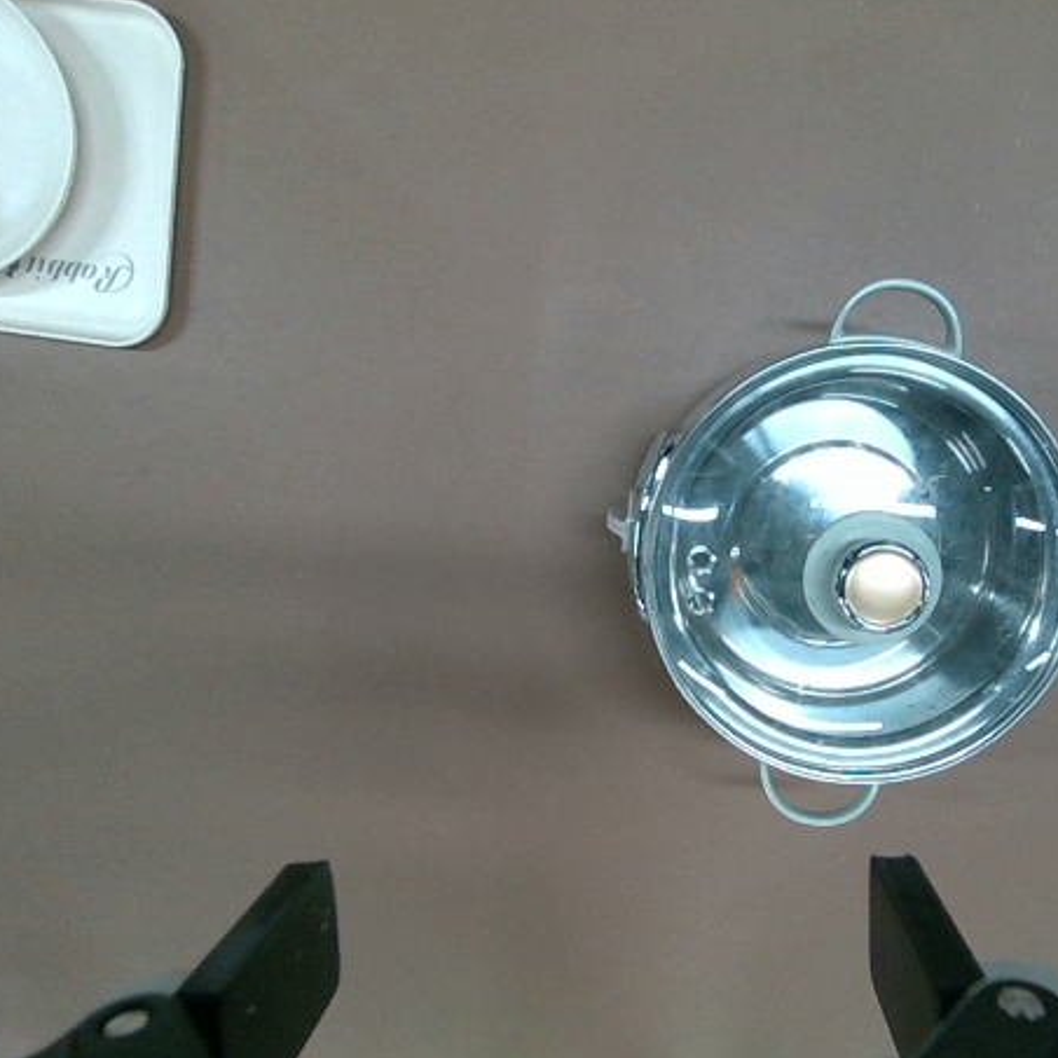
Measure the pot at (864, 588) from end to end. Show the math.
Physical size ≈ 24.3 cm
Opposite edges: (679, 691), (1048, 430)
Size in the image = √((1048 - 679)² + (691 - 430)²) = 452 px
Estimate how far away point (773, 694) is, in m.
0.558
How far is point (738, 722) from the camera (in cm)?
51.0
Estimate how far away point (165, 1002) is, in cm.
10.7
